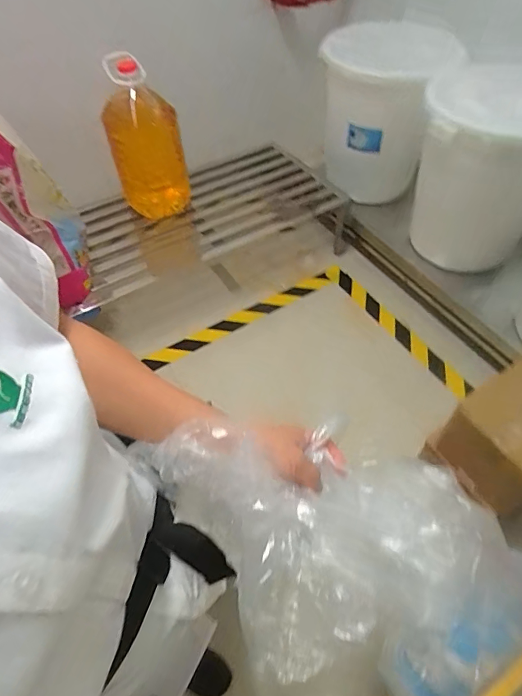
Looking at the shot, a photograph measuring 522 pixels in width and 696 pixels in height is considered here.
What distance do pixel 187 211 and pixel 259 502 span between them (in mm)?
1633

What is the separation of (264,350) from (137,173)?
0.850 metres

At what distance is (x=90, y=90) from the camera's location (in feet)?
4.834

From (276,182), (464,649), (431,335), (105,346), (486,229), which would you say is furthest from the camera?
(276,182)

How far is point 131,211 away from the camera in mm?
1744

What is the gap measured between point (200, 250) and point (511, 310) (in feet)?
3.995

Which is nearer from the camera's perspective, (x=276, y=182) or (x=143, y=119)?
(x=143, y=119)

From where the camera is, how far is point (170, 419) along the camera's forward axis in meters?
0.394

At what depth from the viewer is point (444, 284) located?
171.0 cm

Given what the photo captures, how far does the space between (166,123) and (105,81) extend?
0.745 ft

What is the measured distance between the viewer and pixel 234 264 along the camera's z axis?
1.899 meters

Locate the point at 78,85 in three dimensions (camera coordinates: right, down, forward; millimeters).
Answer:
(-633, -913, 1476)

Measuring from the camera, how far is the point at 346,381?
1.752 m

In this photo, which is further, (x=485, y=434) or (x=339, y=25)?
(x=339, y=25)

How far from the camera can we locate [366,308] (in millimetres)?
1865

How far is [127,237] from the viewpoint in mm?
1811

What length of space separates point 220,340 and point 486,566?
1206 millimetres

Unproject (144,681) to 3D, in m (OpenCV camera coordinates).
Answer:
(-0.094, 0.268, 0.342)

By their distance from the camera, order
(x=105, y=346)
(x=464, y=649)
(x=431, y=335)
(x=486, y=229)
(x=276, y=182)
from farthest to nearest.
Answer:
(x=276, y=182) → (x=431, y=335) → (x=486, y=229) → (x=464, y=649) → (x=105, y=346)

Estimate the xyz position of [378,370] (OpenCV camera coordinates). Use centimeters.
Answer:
(47.7, 9.0, 173.2)

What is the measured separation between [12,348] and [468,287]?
5.562 feet

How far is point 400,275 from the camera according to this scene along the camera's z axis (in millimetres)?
1829
